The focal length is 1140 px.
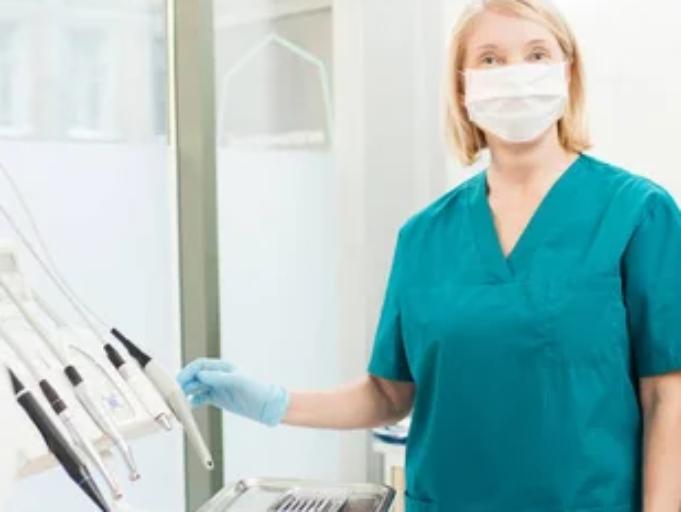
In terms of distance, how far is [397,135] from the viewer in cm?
294

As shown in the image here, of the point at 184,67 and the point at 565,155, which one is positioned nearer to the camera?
the point at 565,155

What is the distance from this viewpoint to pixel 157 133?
2.80 metres

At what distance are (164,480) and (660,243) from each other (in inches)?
64.7

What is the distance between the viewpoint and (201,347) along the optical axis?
106 inches

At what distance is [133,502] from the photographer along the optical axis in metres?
2.78

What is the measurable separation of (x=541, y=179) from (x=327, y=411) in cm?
48

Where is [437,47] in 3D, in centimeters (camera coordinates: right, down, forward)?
(25, -53, 296)

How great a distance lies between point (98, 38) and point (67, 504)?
3.56ft

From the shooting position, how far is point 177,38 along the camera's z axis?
9.00 ft

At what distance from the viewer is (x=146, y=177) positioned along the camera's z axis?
277 centimetres

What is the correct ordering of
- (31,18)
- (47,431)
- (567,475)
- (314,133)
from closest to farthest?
(47,431) → (567,475) → (31,18) → (314,133)

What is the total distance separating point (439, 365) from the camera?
1591 mm

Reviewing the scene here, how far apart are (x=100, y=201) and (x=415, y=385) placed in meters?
1.20

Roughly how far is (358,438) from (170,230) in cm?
72

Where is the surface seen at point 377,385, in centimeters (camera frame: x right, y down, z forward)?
(6, 20, 179)

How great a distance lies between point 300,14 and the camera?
3.04m

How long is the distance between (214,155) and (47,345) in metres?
1.53

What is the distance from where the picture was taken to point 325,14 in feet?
10.0

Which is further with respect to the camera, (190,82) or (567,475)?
(190,82)

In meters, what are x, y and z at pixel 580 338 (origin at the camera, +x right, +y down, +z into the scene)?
(0.32, 0.11, 1.52)

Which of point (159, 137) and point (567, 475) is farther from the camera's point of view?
point (159, 137)

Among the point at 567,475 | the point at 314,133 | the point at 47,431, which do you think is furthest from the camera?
the point at 314,133
